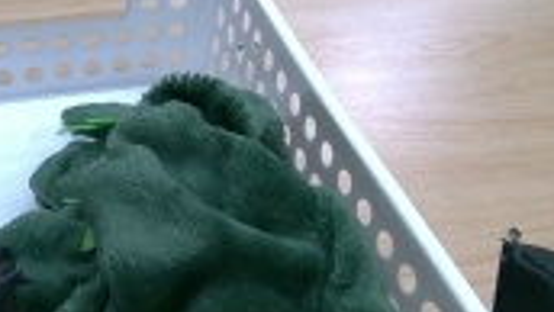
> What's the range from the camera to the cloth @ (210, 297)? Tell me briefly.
The cloth @ (210, 297) has a depth from the camera of 17.5cm.
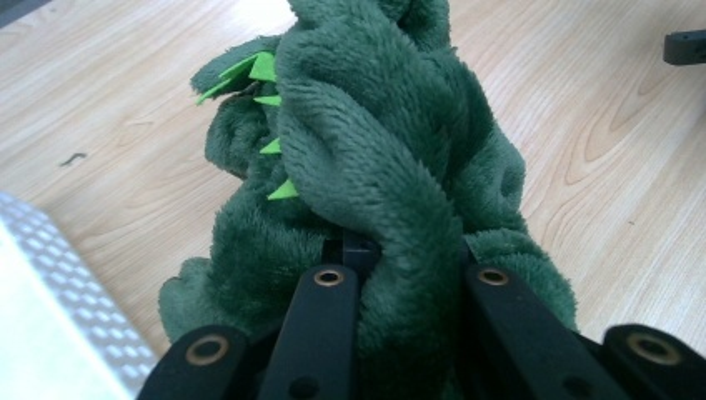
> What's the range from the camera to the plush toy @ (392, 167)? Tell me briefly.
The plush toy @ (392, 167) has a depth from the camera of 6.7cm.
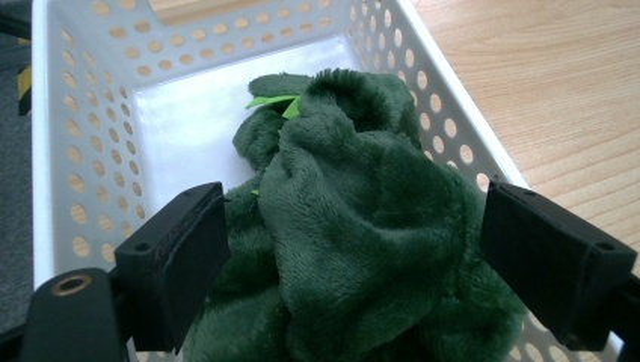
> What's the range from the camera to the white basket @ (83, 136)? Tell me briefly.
The white basket @ (83, 136) has a depth from the camera of 15.1cm.
